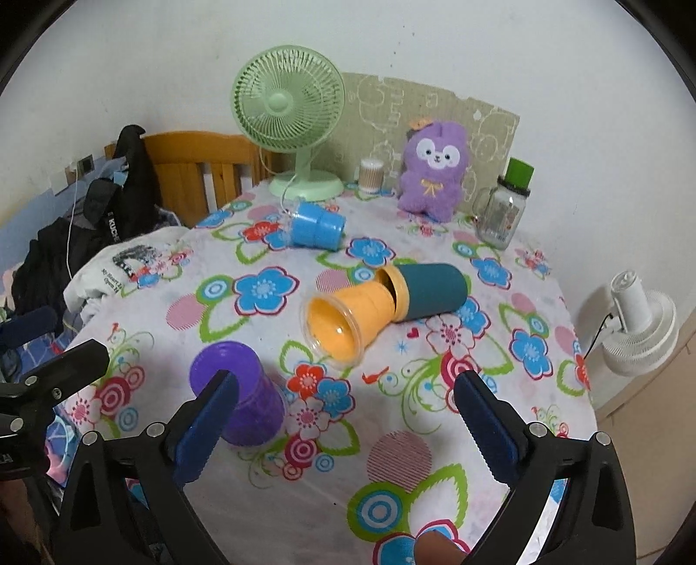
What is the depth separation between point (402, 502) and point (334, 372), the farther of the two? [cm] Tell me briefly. It's 9.0 cm deeper.
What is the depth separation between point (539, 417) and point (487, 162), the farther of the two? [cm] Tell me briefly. It's 27.0 cm deeper.
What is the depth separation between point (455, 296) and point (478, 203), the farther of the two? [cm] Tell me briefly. It's 26.2 cm deeper.
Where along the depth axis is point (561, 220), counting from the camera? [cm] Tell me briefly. Estimated at 50.0 cm.
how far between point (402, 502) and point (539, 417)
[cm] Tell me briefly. About 18.7 cm apart.
